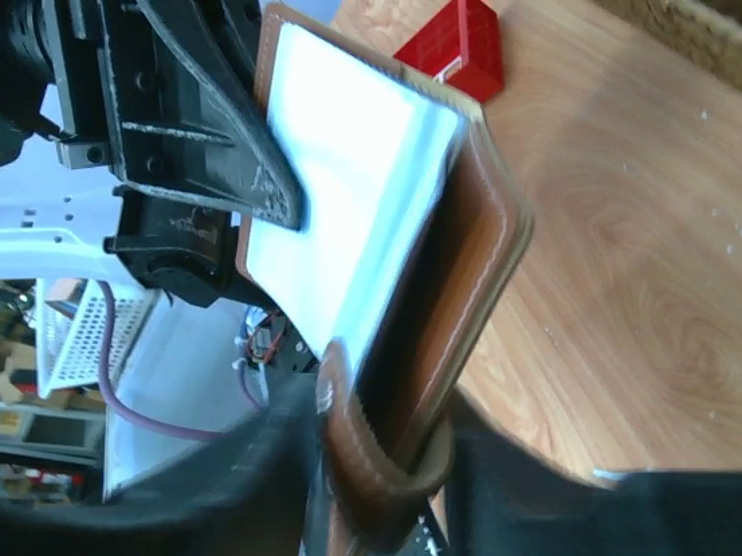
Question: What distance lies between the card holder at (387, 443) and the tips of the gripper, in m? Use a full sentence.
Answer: The card holder at (387, 443) is located 0.044 metres from the end effector's fingertips.

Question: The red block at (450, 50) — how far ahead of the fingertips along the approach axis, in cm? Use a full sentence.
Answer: The remaining forward travel before the fingers are even with the red block at (450, 50) is 30.2 centimetres.

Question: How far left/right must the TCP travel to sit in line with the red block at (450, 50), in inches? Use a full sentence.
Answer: With respect to the gripper tips, the lateral displacement of the red block at (450, 50) is 1.5 inches right.

